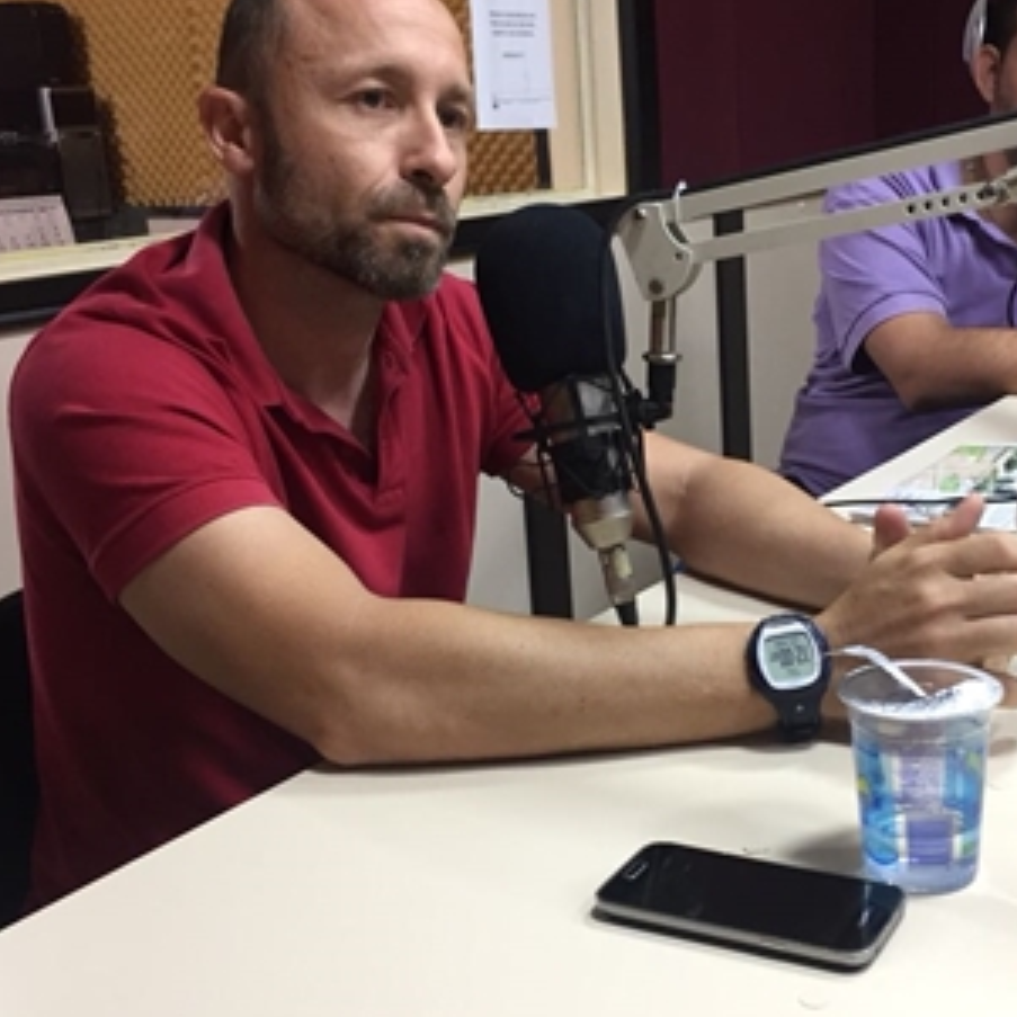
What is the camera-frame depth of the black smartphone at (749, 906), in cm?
85.5
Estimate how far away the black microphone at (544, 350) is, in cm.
114.0
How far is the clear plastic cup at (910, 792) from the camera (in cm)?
88.7
